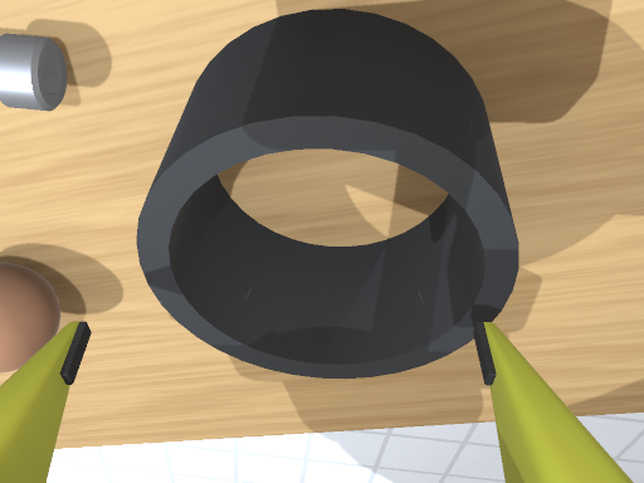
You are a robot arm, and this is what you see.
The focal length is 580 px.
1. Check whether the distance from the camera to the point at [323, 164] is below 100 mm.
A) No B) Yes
A)
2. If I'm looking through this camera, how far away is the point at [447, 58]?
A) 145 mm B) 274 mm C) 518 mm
A)
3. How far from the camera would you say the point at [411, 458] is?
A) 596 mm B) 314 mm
B)
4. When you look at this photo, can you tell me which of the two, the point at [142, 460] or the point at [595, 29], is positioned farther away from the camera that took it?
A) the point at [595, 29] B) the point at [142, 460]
B)
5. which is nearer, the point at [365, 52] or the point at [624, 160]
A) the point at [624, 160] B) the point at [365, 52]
B)
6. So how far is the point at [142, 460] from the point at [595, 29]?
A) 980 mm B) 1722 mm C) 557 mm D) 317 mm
D)
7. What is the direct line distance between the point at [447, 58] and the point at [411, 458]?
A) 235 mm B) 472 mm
A)
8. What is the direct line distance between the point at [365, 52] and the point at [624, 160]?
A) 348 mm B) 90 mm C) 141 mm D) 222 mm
B)
